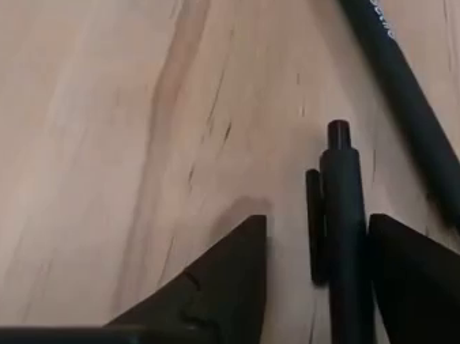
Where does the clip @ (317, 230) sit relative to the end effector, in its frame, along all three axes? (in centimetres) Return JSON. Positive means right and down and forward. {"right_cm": -0.3, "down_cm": -0.6, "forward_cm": -1.0}
